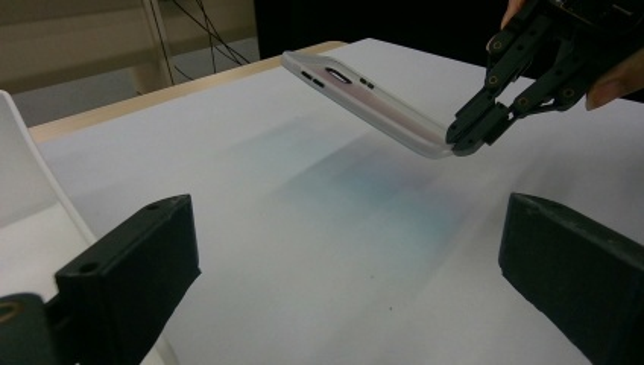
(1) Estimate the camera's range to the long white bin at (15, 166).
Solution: The camera is 248 millimeters from the long white bin at (15, 166).
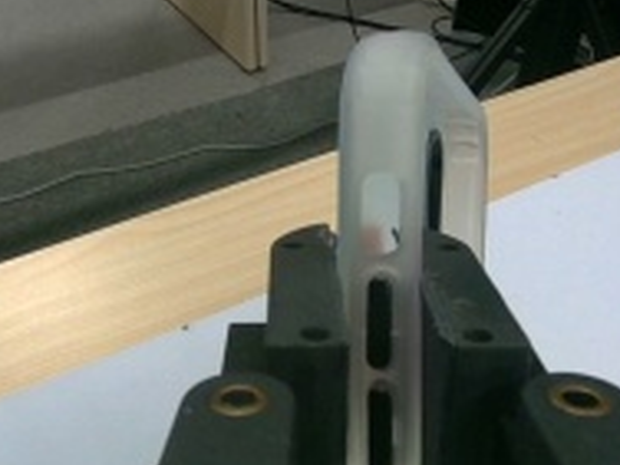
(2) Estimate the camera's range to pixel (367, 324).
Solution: The camera is 91 millimeters from pixel (367, 324).
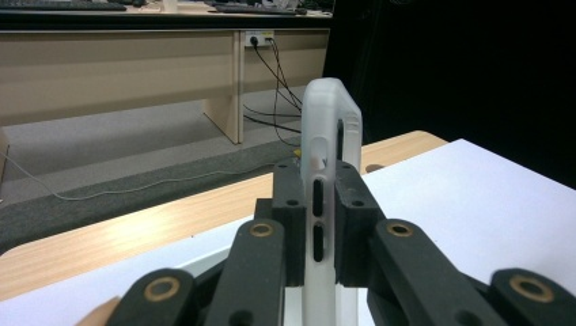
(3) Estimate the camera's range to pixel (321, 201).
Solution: The camera is 91 millimeters from pixel (321, 201).
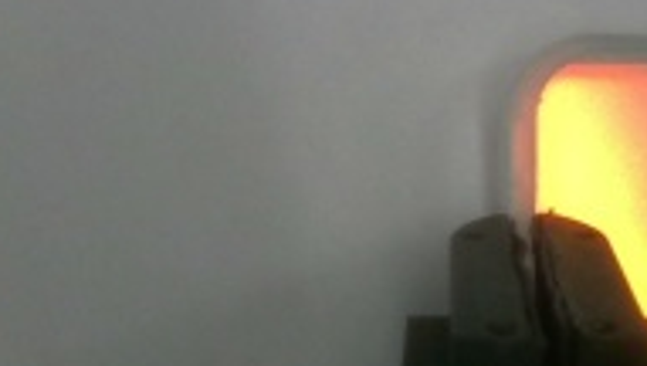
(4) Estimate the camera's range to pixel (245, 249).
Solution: The camera is 112 millimeters from pixel (245, 249).
